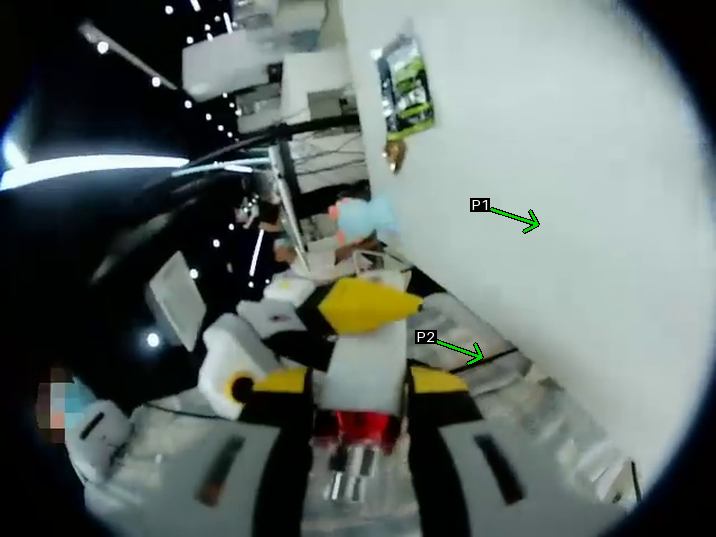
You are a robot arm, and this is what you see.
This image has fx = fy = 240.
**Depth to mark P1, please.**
13.9 centimeters.

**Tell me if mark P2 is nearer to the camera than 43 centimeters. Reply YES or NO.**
YES.

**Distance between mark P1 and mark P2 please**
13.5 centimeters.

